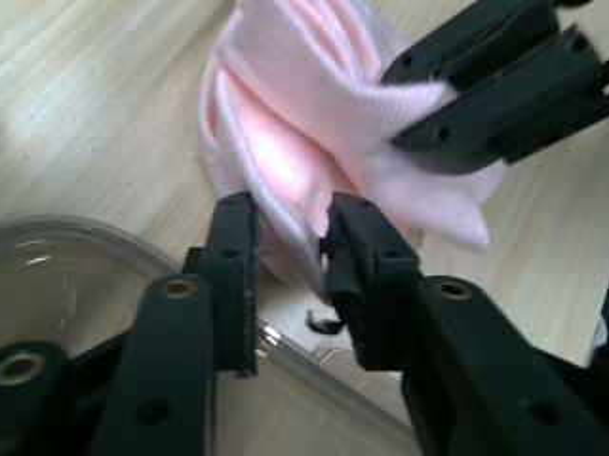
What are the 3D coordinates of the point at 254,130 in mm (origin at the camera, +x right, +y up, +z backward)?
(-12, 23, -95)

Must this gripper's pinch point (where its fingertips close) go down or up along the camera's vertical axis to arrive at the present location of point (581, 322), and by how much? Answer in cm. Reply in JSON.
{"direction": "down", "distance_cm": 3.0}

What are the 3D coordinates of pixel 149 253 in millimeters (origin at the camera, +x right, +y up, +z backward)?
(-43, -7, -112)

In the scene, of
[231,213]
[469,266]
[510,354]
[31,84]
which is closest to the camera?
[510,354]

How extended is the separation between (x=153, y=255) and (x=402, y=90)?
76mm

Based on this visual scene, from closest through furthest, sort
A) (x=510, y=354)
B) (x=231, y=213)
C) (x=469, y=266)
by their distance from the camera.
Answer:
1. (x=510, y=354)
2. (x=231, y=213)
3. (x=469, y=266)

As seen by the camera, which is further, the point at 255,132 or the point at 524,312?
the point at 524,312

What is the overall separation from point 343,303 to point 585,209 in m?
0.16

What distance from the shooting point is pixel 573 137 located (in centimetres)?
19.4

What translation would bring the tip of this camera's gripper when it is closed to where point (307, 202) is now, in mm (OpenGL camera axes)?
(2, 13, 19)

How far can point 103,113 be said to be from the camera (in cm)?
11.7

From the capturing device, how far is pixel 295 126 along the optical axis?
9.8 cm

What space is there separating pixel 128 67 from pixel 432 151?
3.71 inches

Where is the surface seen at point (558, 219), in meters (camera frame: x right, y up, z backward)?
(0.104, 0.004, -0.180)

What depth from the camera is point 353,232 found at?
7.7 cm

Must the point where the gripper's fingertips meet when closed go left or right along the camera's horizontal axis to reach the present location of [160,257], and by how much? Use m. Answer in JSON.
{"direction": "left", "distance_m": 0.039}

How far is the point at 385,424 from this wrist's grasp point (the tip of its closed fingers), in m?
0.06

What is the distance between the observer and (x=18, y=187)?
0.10 meters

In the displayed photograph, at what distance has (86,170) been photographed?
11.2 centimetres

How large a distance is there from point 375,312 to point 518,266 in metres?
0.12

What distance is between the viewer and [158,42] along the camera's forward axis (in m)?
0.13

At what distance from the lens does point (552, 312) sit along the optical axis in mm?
168

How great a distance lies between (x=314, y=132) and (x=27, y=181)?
0.08 m

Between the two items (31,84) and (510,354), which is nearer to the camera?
(510,354)

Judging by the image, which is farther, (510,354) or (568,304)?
(568,304)

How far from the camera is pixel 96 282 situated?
0.11 m

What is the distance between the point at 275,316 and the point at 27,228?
0.239ft
